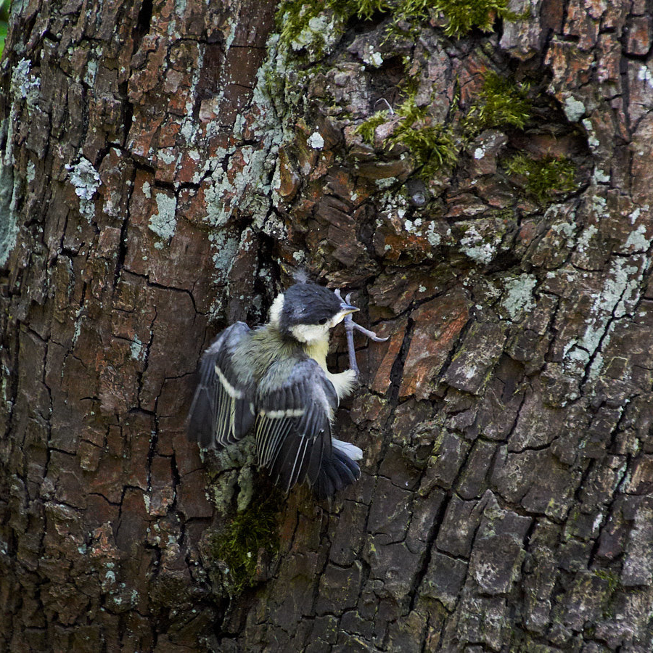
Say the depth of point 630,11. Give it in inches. 12.7 inches.
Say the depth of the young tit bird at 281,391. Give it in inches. 16.4 inches.
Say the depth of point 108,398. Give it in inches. 15.3 inches.
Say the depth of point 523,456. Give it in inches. 14.1 inches.
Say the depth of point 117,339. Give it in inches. 15.1 inches.
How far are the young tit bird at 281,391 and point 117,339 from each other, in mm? 81 millimetres.
